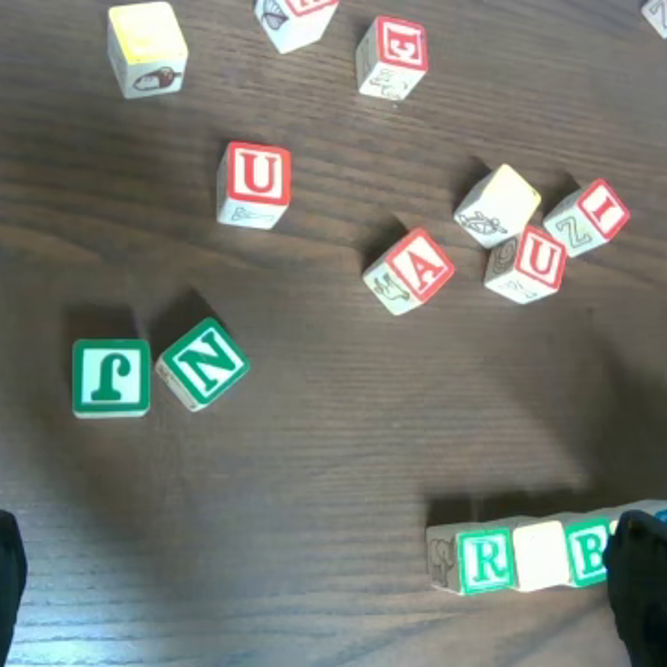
The green block seen at (110, 362) — how wide is it in reality?
=> 3.0 cm
To grasp the red-lettered cube seen at (254, 178), what opening width is needed?
=> 3.4 cm
What's the camera depth reading for the green block seen at (110, 362)?
=> 24.9 cm
